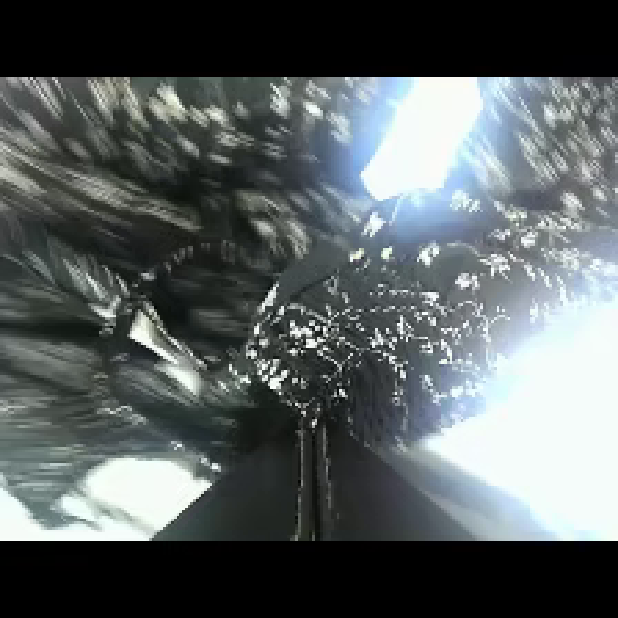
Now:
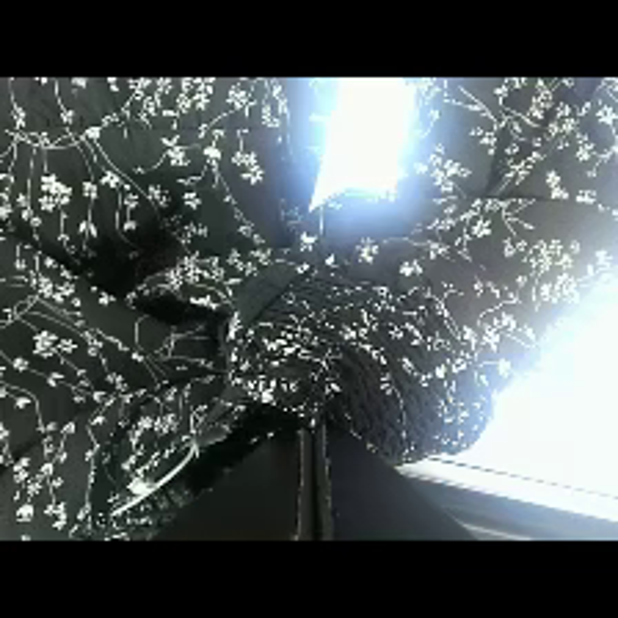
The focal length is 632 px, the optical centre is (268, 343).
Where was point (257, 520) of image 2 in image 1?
on the gripper
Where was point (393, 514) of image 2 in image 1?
on the gripper
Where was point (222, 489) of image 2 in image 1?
on the gripper
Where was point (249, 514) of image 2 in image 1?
on the gripper
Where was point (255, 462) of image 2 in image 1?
on the gripper
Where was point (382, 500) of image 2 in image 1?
on the gripper
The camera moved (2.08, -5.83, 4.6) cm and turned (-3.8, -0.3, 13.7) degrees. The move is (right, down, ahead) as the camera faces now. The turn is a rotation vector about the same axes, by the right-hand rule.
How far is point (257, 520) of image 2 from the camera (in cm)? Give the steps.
In image 1: it moves with the camera, so can't triangulate
Depth ≈ 10.7 cm
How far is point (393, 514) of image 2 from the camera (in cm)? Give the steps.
In image 1: it moves with the camera, so can't triangulate
Depth ≈ 11.0 cm
